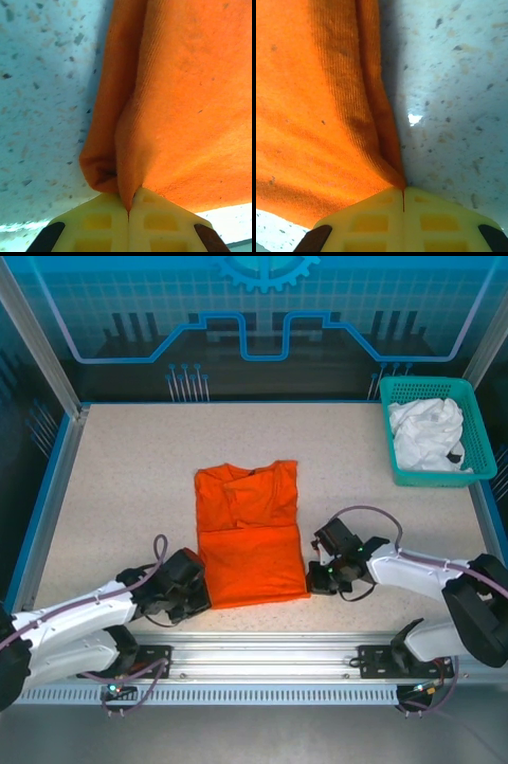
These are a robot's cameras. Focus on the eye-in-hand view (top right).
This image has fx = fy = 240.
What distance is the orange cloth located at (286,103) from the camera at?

3.9 inches

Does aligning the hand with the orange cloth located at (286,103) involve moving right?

no

